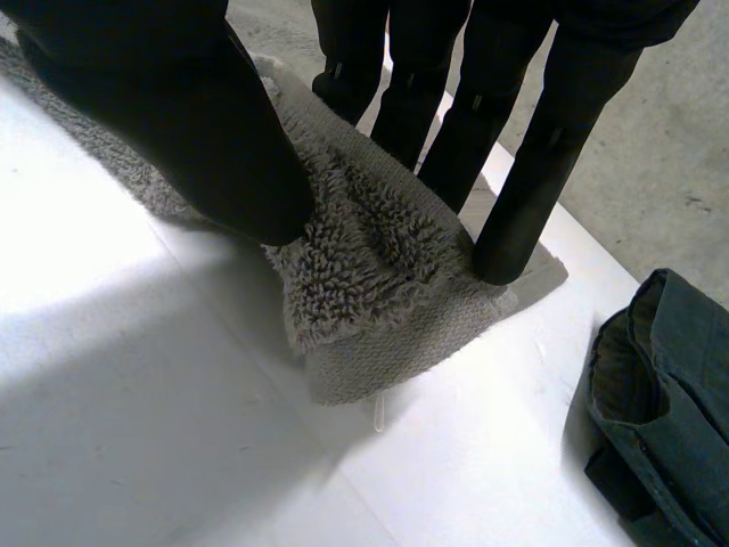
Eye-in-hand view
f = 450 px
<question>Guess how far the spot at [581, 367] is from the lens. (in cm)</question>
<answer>about 30.0 centimeters</answer>
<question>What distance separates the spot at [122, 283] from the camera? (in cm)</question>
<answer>about 14.8 centimeters</answer>
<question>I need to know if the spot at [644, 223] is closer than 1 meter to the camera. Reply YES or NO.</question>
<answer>YES</answer>
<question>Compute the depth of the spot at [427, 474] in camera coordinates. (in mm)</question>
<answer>about 168 millimeters</answer>
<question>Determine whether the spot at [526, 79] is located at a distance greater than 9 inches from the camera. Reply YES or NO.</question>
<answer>YES</answer>
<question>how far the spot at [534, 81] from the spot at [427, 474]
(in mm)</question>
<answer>about 551 millimeters</answer>
